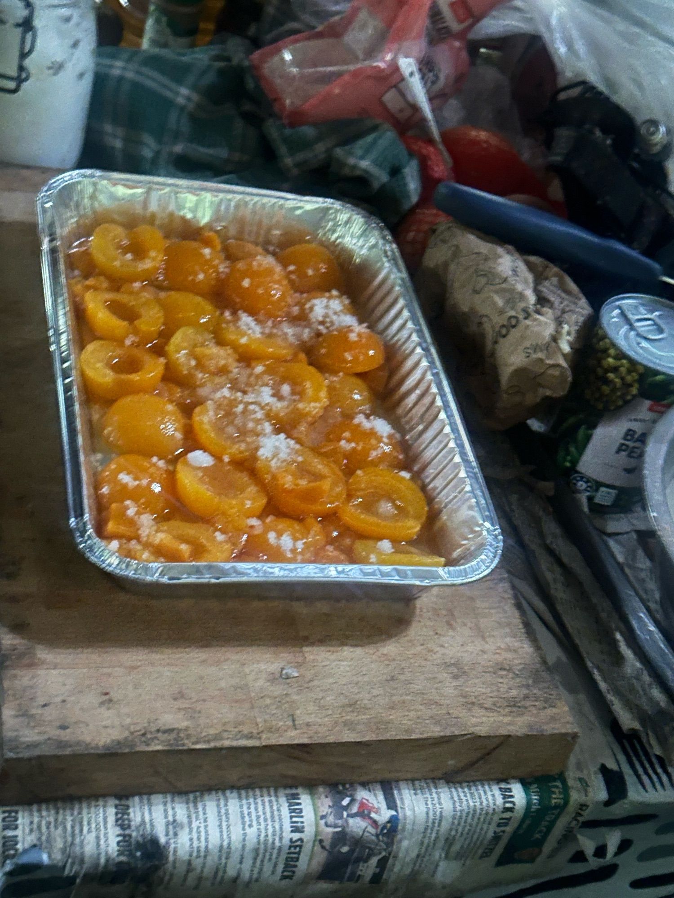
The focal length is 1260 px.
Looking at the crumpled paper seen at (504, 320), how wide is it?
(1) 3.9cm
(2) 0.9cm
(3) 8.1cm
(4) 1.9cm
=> (3) 8.1cm
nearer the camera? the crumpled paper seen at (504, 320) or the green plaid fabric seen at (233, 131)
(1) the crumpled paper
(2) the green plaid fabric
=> (1) the crumpled paper
